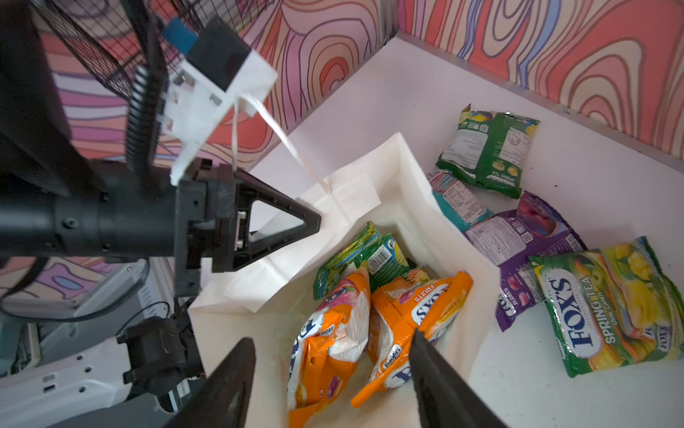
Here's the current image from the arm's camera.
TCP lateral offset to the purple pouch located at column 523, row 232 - 26.6 centimetres right
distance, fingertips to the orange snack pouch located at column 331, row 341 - 11.3 centimetres
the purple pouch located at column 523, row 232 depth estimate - 33.1 centimetres
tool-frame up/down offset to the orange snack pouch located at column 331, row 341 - 8.8 centimetres down
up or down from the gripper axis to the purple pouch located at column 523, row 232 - down
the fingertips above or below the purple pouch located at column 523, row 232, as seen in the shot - below
